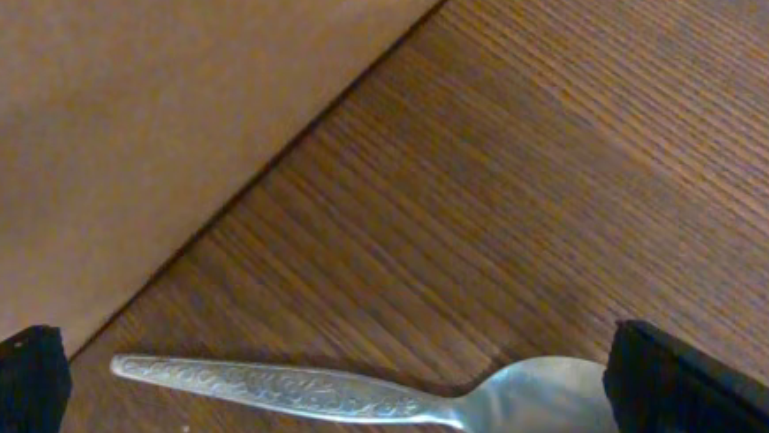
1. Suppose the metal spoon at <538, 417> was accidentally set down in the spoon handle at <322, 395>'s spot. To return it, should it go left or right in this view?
right
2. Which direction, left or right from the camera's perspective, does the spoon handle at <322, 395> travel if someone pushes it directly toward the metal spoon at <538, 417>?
right
